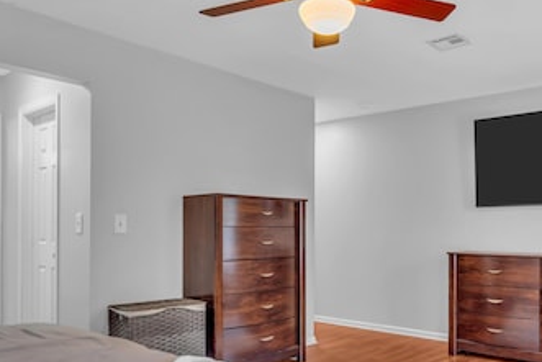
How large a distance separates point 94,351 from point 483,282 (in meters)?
3.25

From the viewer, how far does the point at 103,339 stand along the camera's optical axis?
1.83 meters

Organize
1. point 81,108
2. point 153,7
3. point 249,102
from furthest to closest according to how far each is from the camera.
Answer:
point 249,102
point 81,108
point 153,7

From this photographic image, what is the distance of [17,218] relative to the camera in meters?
4.37

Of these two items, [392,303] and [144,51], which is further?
[392,303]

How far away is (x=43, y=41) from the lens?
3.23m

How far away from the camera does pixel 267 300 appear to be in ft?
12.6

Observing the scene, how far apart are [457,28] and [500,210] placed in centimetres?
196

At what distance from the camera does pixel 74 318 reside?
3413 millimetres

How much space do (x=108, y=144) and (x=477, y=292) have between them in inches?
115

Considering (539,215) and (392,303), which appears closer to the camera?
(539,215)

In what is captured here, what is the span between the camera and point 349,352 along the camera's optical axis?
14.0 ft

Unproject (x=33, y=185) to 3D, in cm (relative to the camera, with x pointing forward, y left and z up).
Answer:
(425, 176, -6)

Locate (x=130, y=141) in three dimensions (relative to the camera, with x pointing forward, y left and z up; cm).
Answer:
(356, 88, 24)

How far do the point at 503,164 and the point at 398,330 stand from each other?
6.17 ft

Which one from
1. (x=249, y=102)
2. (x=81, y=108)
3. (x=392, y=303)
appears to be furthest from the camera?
(x=392, y=303)

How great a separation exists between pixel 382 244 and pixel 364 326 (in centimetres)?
87

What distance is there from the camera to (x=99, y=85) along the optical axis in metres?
3.46

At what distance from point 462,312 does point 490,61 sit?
6.44 ft

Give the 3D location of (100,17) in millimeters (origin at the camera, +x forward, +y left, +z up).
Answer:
(3223, 934, 903)

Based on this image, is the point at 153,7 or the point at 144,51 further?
the point at 144,51

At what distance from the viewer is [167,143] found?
3764 mm

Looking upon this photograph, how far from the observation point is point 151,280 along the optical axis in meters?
3.61
